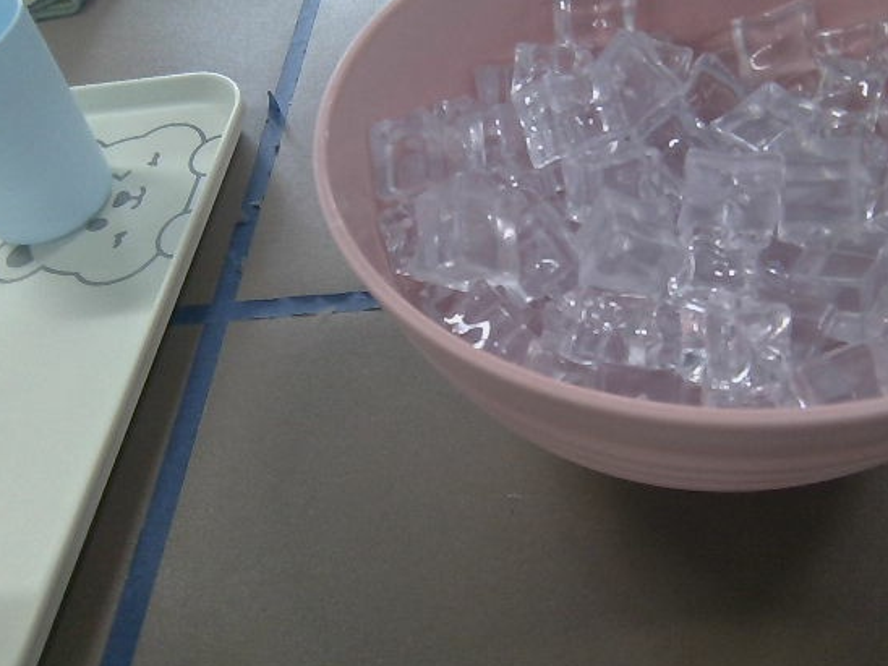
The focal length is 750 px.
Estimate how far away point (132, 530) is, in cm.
24.3
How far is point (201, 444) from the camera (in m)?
0.259
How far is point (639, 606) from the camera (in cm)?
20.6
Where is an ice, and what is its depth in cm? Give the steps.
Location: (595, 5)
Endpoints: (555, 11), (634, 11)
Size in the image = 634 - 555 = 79 px
Physical size ≈ 2.6 cm
Depth = focal length · physical size / size in the image = 750 · 2.6 / 79 = 24.7 cm
